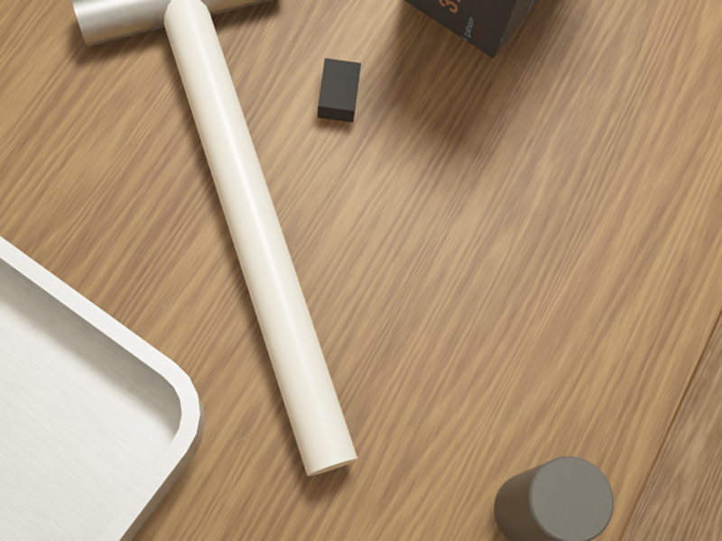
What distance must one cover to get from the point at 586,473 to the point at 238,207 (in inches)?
8.20

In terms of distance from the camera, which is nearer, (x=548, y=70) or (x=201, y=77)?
(x=201, y=77)

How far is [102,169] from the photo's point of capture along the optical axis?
1.698ft

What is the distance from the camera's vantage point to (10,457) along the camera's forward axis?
1.537 ft

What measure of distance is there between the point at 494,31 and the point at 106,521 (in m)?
0.318

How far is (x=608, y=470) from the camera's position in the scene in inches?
19.32

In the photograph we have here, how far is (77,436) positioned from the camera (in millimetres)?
474

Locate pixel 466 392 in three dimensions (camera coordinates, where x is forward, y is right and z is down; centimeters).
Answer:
(49.7, 5.3, 6.1)

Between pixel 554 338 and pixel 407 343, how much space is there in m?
0.076

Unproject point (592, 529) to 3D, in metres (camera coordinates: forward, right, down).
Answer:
(0.408, 0.095, 0.107)

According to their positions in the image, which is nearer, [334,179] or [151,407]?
[151,407]

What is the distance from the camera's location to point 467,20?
53.8cm

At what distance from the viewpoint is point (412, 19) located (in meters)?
0.557

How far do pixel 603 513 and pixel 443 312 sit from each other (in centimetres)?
13.9

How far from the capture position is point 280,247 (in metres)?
0.488

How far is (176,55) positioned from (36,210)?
0.108 metres

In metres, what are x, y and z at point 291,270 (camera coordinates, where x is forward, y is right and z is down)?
(0.488, -0.034, 0.000)

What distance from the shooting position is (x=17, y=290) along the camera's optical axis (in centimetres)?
49.2

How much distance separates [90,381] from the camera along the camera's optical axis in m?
0.482

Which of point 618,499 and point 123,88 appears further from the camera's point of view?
point 123,88

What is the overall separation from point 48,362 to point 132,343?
52 millimetres
